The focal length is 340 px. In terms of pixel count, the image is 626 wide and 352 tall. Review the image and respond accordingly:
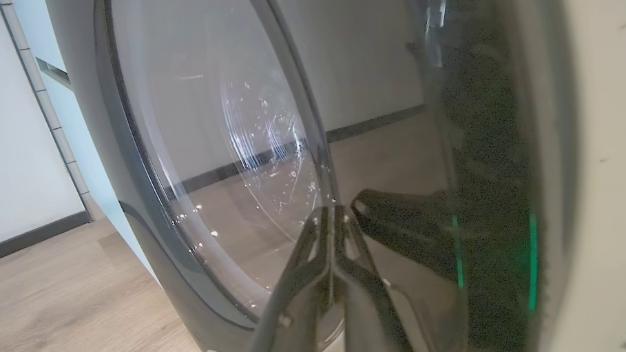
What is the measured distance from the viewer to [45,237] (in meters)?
1.025

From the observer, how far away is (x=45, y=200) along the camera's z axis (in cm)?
105.7

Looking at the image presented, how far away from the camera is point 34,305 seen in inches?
30.99

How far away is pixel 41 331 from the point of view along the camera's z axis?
28.28 inches

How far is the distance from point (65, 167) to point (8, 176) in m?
0.137

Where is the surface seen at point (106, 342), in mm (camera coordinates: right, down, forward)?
(-420, 337, 693)

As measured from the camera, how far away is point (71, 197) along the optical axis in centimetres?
107.2

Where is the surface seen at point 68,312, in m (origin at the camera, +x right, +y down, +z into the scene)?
(-0.547, 0.305, 0.765)

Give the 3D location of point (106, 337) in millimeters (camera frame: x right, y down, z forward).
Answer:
(-419, 328, 692)

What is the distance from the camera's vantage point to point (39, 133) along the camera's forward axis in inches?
37.88

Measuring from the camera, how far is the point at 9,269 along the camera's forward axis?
88.9 centimetres

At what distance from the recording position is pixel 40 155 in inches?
38.79

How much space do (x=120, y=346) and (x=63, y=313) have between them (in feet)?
0.670

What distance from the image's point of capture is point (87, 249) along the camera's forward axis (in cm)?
100.6
